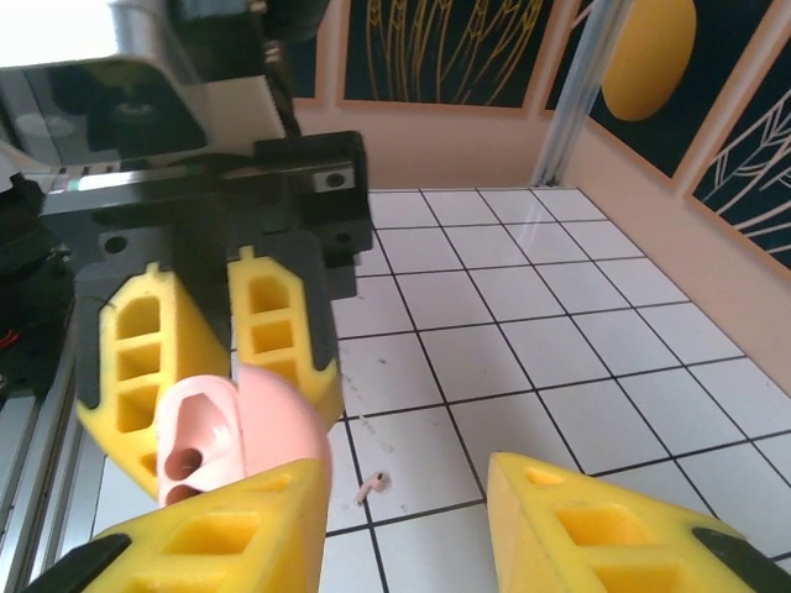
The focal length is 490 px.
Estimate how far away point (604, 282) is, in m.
0.668
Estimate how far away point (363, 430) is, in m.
0.443
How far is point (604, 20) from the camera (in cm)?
73.9
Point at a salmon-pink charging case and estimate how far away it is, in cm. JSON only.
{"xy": [226, 431], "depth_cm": 11.4}
